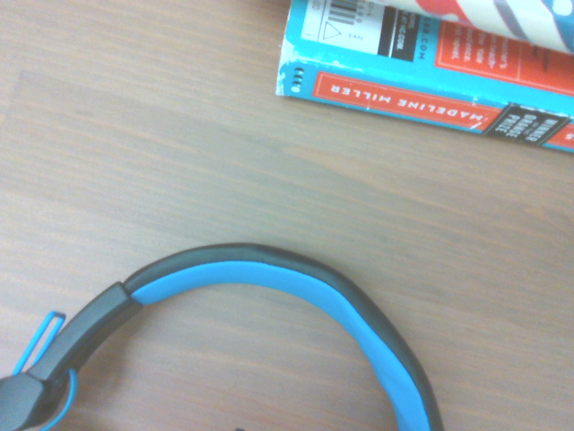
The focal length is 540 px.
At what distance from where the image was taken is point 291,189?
8.14 inches

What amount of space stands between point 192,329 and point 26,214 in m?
0.07

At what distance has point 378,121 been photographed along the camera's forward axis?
0.697 feet

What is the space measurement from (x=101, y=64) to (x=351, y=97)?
0.10 m

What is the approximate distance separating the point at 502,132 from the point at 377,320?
0.09 metres

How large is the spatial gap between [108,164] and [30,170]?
0.03 metres

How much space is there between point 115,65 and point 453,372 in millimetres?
171

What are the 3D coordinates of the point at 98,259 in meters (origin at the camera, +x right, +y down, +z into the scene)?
(-0.069, 0.015, 0.200)

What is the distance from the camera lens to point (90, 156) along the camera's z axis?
205 millimetres

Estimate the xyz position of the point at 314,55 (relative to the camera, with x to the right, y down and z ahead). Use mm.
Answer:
(9, -55, 184)

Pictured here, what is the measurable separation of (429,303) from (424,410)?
0.146 ft

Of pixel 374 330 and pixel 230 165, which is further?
pixel 230 165

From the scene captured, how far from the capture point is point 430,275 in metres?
0.20

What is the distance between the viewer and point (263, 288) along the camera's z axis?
0.20 m

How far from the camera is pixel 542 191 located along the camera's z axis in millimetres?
212

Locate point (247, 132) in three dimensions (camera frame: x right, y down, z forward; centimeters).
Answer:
(-1.5, -3.3, 21.0)

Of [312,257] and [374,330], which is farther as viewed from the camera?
[312,257]

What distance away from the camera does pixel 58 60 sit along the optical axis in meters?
0.21

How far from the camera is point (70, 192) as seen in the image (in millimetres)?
203

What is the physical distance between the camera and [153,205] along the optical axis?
20.4 cm
